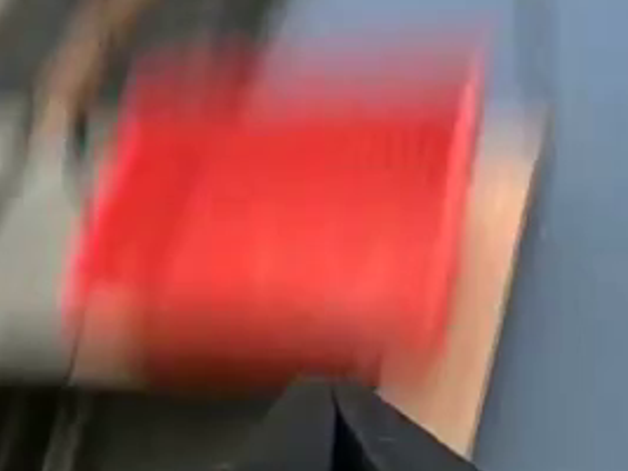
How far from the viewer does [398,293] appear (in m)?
0.25

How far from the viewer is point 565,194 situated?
0.37 m

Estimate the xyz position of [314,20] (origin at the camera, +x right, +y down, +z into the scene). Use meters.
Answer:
(-0.001, -0.130, 0.475)

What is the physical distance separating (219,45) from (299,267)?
0.26 meters

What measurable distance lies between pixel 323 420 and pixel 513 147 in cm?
27.0

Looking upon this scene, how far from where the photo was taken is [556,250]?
35.5 cm

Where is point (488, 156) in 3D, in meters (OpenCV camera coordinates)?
(0.074, -0.033, 0.339)

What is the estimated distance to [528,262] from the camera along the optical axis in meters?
0.36

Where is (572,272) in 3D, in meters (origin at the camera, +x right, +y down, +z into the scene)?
(0.114, 0.017, 0.348)

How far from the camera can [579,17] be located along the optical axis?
419 millimetres

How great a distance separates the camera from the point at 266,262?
0.893ft

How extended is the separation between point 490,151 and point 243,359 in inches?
5.70

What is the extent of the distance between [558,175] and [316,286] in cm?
16.7

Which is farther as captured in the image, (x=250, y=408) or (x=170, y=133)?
(x=170, y=133)

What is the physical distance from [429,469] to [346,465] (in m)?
0.01

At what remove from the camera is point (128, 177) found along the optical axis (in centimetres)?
30.8

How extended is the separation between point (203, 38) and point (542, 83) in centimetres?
21.5

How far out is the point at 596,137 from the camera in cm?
37.9

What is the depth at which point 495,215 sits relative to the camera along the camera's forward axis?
12.80 inches
